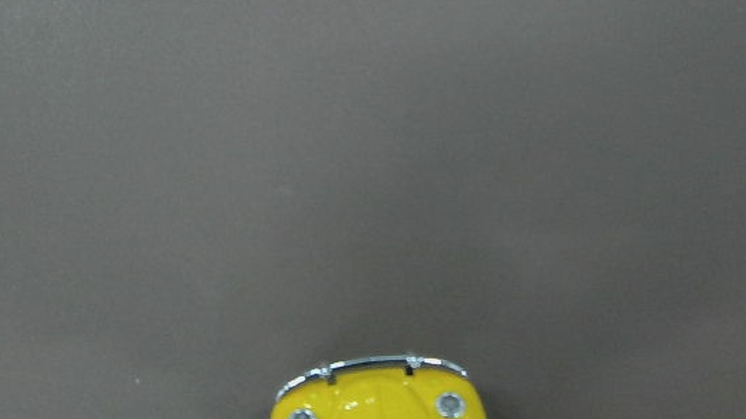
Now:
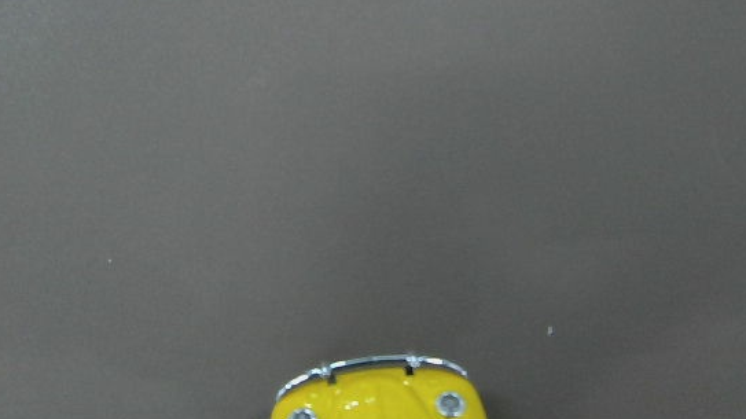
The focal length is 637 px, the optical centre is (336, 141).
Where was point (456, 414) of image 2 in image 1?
moved
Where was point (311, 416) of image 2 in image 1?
moved
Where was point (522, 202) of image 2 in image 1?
[564, 316]
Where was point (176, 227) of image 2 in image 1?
[207, 348]
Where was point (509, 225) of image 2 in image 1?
[549, 341]
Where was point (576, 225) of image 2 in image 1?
[620, 340]
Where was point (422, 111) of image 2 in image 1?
[457, 221]
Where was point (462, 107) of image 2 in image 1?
[499, 216]
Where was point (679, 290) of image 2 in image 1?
[729, 407]
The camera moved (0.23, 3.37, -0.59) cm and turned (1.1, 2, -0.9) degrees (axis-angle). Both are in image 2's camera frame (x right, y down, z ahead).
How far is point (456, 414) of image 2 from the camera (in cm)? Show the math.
In image 1: it moved, so can't triangulate
Depth ≈ 13.4 cm
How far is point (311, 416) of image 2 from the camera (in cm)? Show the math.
In image 1: it moved, so can't triangulate
Depth ≈ 13.6 cm
